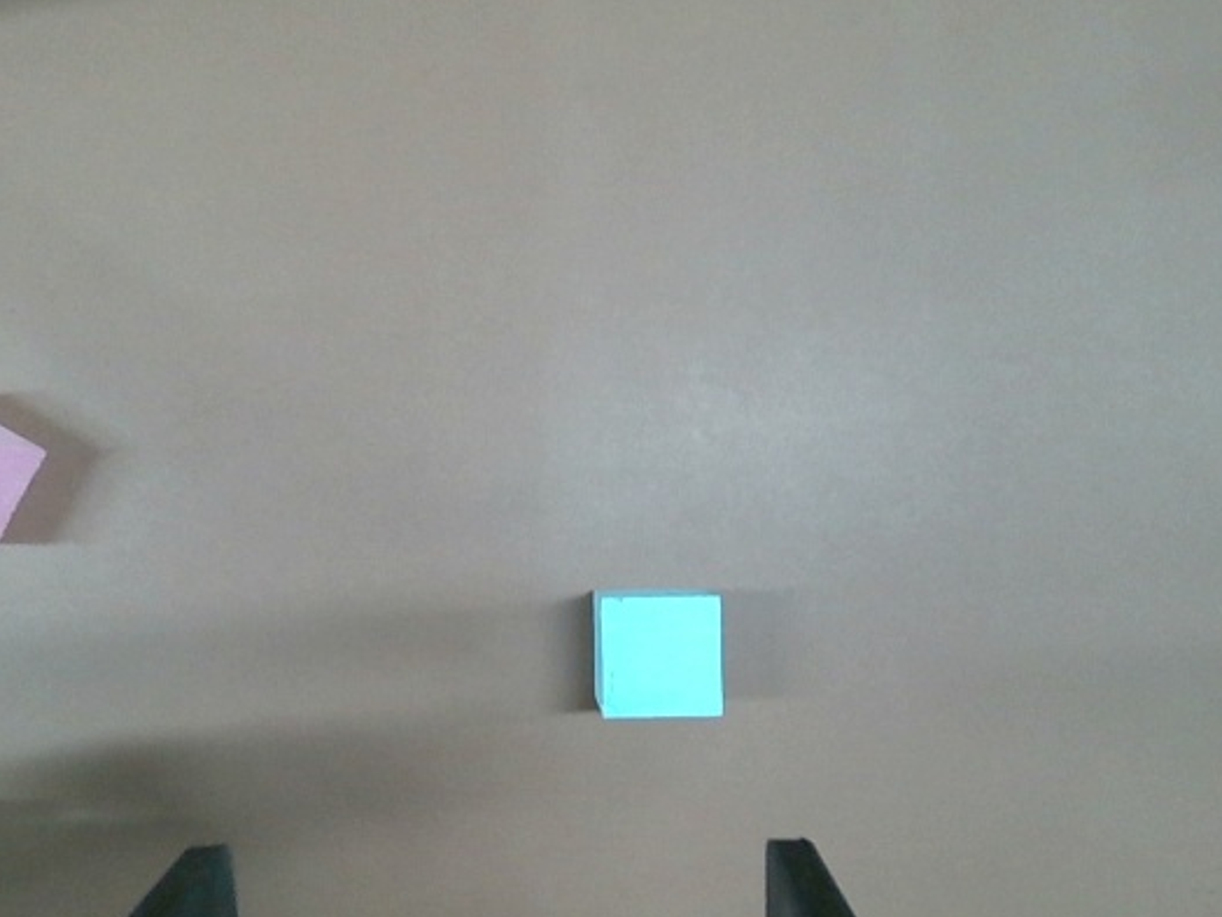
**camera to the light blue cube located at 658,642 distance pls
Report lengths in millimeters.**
Seen from the camera, the light blue cube located at 658,642 lies at a depth of 438 millimeters.

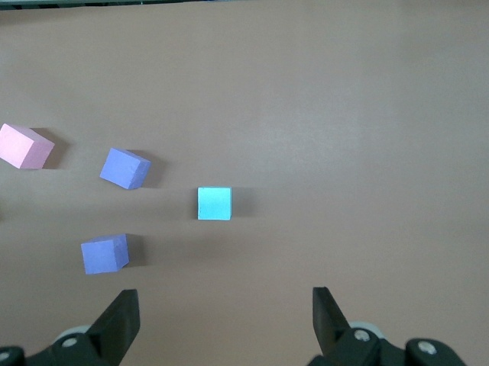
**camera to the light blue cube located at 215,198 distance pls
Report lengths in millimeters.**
Seen from the camera, the light blue cube located at 215,198 lies at a depth of 538 millimeters.

